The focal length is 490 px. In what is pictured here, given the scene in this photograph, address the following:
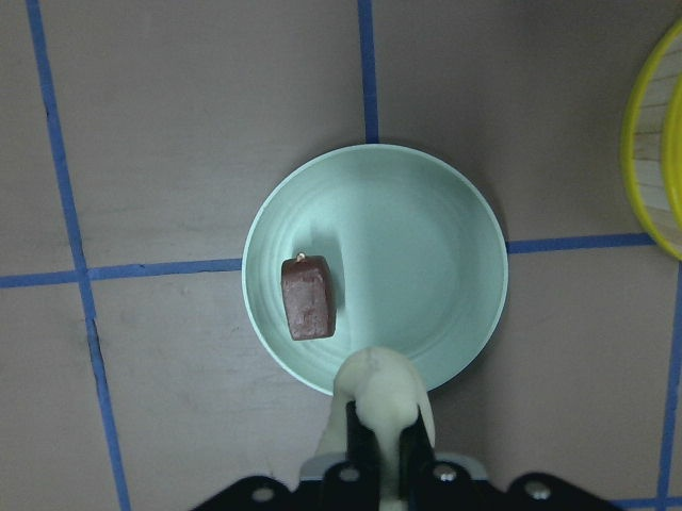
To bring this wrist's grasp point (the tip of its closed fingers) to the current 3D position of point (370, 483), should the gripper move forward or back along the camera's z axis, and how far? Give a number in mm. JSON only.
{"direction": "back", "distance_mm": 50}

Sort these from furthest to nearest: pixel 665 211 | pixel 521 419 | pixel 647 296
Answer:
pixel 521 419 > pixel 647 296 > pixel 665 211

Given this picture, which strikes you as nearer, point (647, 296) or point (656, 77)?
point (656, 77)

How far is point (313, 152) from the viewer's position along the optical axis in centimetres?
37.2

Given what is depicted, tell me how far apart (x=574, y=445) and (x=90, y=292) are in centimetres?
42.6

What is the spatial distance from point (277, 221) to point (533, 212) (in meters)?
0.20

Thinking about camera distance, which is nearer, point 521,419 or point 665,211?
point 665,211

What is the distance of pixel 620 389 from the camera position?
16.04 inches

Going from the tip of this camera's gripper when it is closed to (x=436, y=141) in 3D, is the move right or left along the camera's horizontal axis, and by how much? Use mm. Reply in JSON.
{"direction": "right", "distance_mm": 56}

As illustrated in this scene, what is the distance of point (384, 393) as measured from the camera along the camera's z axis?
0.16 m

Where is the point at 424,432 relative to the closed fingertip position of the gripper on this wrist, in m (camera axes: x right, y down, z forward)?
(0.010, -0.009, -0.024)

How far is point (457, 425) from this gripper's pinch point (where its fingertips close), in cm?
28.5

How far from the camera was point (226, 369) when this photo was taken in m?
0.41

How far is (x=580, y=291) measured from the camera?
390 millimetres

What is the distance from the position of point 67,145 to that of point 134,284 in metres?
0.12

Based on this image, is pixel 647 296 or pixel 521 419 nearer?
pixel 647 296

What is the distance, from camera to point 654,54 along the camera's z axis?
13.49 inches

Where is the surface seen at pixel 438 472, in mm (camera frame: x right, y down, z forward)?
(21, 50, 113)

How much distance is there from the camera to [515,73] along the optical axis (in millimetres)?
355

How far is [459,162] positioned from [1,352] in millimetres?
411

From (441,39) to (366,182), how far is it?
0.11 meters

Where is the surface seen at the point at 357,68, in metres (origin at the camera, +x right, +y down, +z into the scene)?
(0.009, -0.135, 0.358)

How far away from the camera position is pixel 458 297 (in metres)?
0.39

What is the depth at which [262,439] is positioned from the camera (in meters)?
0.43

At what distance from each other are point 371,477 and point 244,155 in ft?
0.99

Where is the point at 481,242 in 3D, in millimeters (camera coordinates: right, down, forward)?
(102, -9, 371)

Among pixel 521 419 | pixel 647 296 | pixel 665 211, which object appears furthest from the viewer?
pixel 521 419
